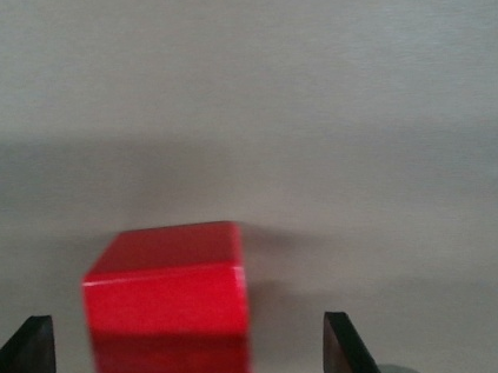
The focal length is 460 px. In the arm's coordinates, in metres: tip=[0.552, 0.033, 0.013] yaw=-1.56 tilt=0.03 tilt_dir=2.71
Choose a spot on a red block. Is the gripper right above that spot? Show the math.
Red block: pixel (171, 318)
Going straight down, the gripper lands at: (191, 323)
Error right in the image ≈ -0.005 m
Error up in the image ≈ 0.012 m
Image right, in the arm's axes = (cos(yaw), sin(yaw)) = (cos(-1.56), sin(-1.56)) = (0.011, -1.000)
Image up, in the arm's axes = (-sin(yaw), cos(yaw)) = (1.000, 0.011)
Move = error right × image right + error up × image up = -0.005 × (0.011, -1.000) + 0.012 × (1.000, 0.011) = (0.012, 0.005) m
Goal = tip + move = (0.552, 0.033) + (0.012, 0.005) = (0.564, 0.038) m
Length of the move = √(0.012² + 0.005²) = 0.013 m
Lined up (within 0.02 m)? 0.013 < 0.02, so yes
